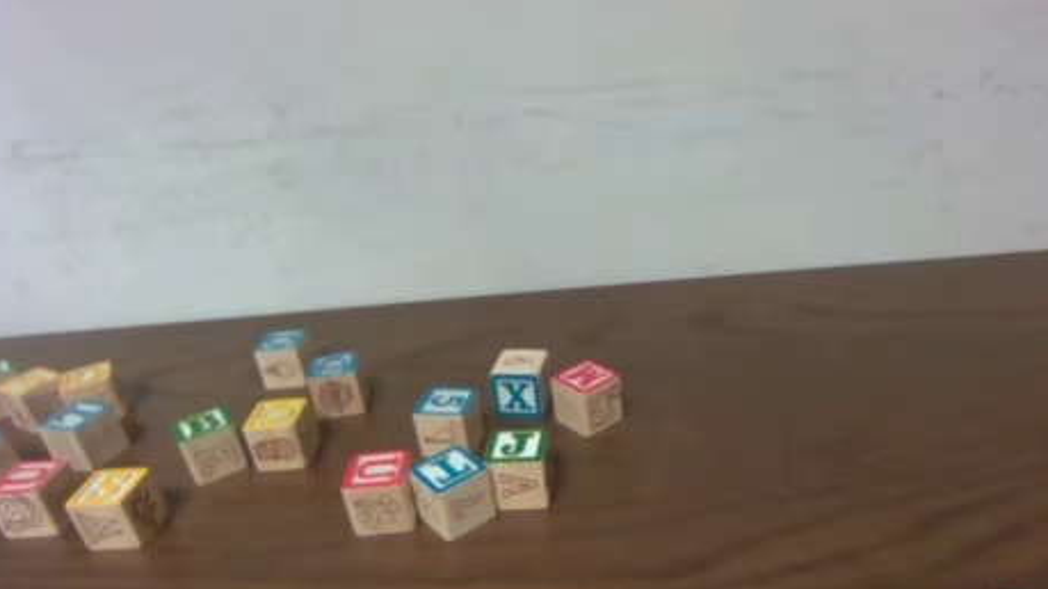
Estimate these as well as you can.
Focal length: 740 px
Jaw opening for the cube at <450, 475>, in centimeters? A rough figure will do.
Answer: 4cm
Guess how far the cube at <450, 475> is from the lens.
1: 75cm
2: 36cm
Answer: 2
